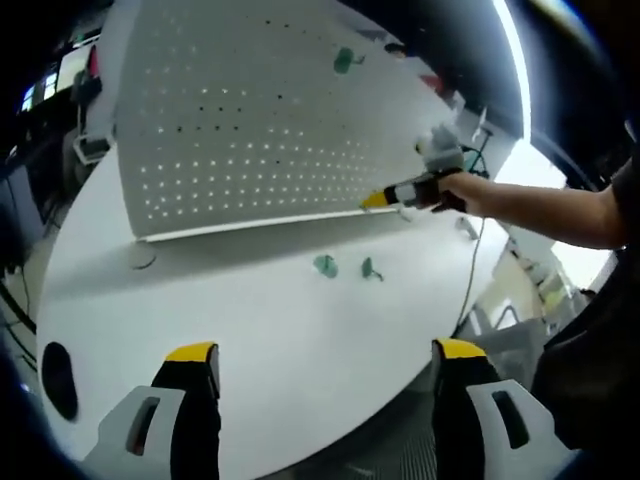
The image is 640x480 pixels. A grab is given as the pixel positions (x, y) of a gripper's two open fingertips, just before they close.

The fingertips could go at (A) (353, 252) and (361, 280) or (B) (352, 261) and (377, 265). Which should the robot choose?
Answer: B

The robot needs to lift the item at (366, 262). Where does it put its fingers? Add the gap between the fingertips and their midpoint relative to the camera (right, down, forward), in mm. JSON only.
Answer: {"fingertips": [[362, 254], [370, 281]], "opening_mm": 70, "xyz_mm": [82, 44, 393]}

